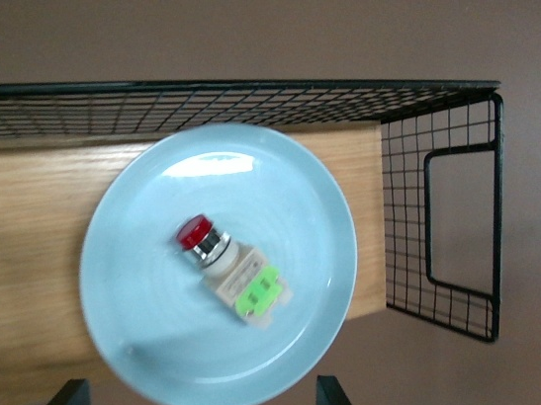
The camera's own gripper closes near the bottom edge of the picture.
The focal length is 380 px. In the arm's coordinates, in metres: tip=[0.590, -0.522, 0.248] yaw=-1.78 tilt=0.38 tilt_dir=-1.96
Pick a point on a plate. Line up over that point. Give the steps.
Plate: pixel (138, 325)
Where the gripper would land: (163, 319)
Gap right in the image ≈ -0.015 m
Gap up in the image ≈ -0.001 m
Image right, in the arm's axes = (cos(yaw), sin(yaw)) = (cos(-1.78), sin(-1.78)) = (-0.208, -0.978)
Image up, in the arm's axes = (-sin(yaw), cos(yaw)) = (0.978, -0.208)
Move = gap right × image right + gap up × image up = -0.015 × (-0.208, -0.978) + (-0.001) × (0.978, -0.208) = (0.002, 0.015) m
New position = tip + move = (0.590, -0.522) + (0.002, 0.015) = (0.592, -0.507) m
Length of the move = √(0.002² + 0.015²) = 0.015 m
Lined up already (within 0.02 m)? 0.015 < 0.02, so yes
